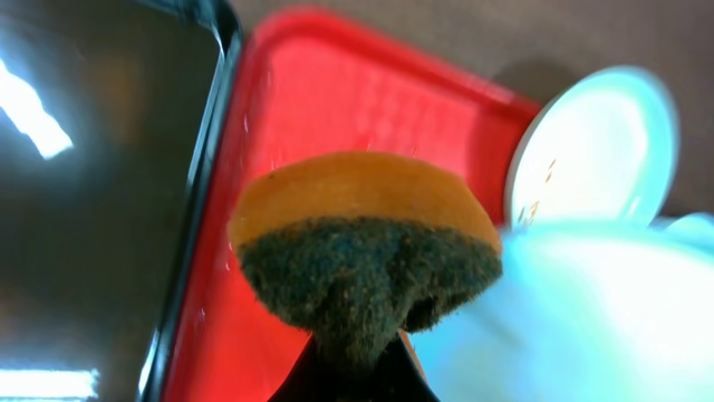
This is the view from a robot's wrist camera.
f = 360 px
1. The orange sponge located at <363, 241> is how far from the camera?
2.4 inches
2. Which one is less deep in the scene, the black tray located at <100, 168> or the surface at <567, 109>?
the black tray located at <100, 168>
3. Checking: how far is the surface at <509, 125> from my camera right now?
11.9 inches
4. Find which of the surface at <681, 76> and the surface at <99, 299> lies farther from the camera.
the surface at <681, 76>
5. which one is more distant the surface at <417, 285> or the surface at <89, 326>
the surface at <89, 326>
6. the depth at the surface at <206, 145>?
8.5 inches
